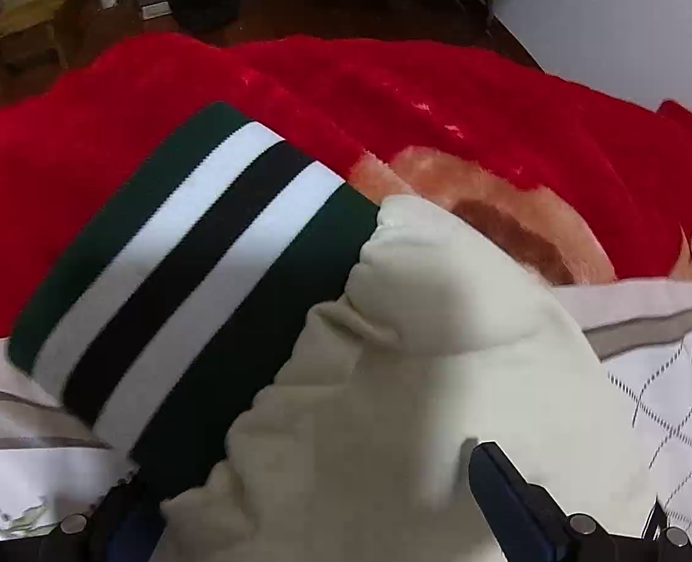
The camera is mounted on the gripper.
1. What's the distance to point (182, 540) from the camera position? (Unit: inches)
3.2
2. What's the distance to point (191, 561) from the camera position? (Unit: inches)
3.2
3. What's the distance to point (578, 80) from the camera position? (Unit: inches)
33.5
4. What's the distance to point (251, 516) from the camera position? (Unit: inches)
3.5
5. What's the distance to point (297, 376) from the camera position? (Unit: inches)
4.2
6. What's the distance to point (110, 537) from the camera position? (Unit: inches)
2.1
